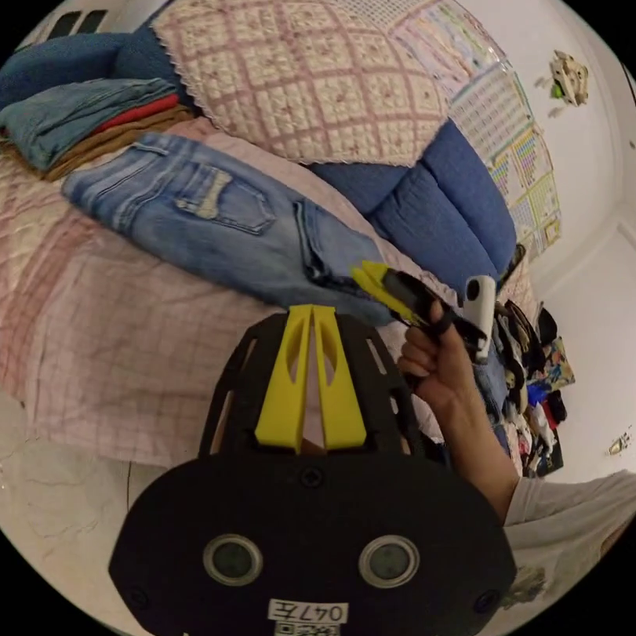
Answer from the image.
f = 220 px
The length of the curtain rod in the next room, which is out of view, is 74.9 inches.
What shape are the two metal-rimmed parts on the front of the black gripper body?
They are round.

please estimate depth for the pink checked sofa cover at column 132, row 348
Close to 14.5 cm.

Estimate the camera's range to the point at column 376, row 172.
Its depth is about 57.4 cm.

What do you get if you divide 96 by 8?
Dividing 96 by 8 gives 12.

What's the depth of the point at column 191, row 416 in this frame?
About 15.8 cm from the camera.

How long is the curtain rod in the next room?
The curtain rod in the next room is 74.9 inches long.

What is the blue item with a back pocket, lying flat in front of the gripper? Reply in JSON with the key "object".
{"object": "jeans"}

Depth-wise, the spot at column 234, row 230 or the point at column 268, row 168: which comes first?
The closer one is the spot at column 234, row 230.

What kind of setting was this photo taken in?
Indoors, in a home

